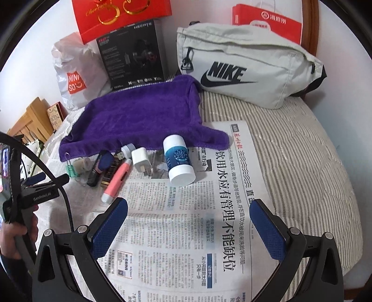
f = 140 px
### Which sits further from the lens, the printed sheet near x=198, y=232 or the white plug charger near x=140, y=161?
The white plug charger.

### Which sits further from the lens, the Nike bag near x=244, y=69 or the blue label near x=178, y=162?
The Nike bag.

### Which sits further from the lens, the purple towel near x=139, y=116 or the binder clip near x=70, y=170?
The purple towel.

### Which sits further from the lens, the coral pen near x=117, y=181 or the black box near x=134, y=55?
The black box.

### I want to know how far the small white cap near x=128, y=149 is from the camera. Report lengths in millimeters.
Approx. 234 mm.

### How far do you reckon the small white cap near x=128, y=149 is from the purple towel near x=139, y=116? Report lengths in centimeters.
Approx. 11.7 cm.

